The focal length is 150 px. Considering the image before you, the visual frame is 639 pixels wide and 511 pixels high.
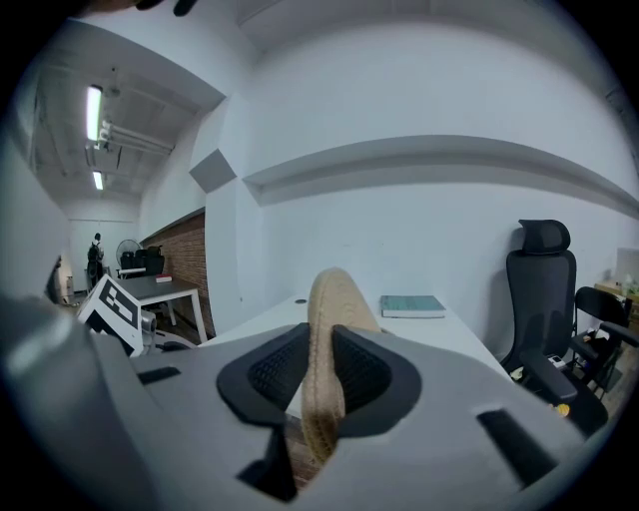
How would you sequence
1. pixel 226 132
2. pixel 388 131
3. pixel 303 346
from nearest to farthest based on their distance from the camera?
pixel 303 346
pixel 388 131
pixel 226 132

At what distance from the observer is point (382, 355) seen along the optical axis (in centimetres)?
6.3

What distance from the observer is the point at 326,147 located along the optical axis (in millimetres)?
607

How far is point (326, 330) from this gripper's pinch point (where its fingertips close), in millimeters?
14

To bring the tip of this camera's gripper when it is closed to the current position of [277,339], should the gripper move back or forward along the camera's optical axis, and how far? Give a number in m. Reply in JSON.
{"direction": "back", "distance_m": 0.026}

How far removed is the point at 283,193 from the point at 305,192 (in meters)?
0.158

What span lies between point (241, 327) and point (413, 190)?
0.933m

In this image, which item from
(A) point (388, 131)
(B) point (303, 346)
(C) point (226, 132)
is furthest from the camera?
(C) point (226, 132)

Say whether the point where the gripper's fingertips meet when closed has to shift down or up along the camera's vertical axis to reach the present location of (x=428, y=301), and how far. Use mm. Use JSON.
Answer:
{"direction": "down", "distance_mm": 163}

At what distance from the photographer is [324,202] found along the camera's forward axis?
78.7cm

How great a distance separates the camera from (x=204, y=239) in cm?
132.9

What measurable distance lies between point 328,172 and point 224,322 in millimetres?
1206

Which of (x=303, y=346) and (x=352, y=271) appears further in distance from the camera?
(x=352, y=271)

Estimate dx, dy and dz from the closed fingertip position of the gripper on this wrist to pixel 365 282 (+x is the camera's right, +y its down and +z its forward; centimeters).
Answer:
(23.3, 10.4, 61.6)

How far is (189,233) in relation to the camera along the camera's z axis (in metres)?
1.479

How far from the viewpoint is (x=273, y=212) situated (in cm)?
92.4

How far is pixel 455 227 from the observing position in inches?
21.56

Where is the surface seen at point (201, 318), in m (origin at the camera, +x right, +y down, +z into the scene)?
(-1.106, 0.629, 1.118)

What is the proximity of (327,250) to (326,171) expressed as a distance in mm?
435

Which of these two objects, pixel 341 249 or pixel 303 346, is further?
pixel 341 249

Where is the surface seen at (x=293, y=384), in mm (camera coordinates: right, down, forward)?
(-17, 85, 77)

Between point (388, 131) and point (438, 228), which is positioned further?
point (438, 228)

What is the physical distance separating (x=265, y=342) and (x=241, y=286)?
0.873 metres

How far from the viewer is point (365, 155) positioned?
0.646m

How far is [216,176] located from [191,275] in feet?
4.517

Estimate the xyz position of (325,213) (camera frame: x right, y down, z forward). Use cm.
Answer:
(3.0, -20.3, 78.7)

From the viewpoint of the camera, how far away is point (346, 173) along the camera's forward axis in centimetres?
73.3
